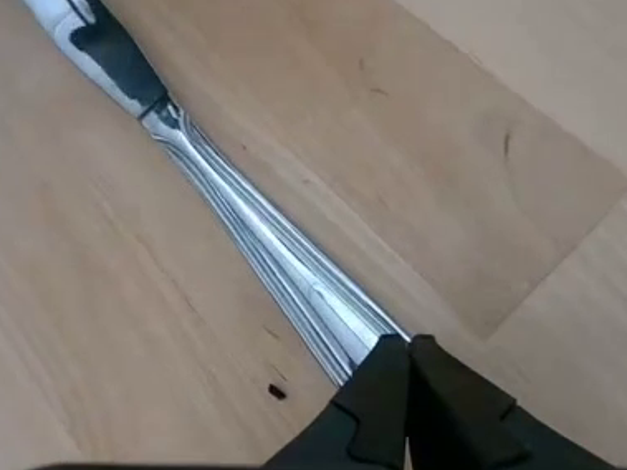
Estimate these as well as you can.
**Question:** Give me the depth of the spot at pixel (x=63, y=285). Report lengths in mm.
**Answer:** 154

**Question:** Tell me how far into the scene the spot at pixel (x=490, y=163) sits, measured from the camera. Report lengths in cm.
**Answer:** 12.3

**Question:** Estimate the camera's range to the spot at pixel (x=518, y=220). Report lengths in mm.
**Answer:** 118

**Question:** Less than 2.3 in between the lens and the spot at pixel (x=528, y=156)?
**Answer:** no

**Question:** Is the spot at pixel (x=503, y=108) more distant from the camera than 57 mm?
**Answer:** yes

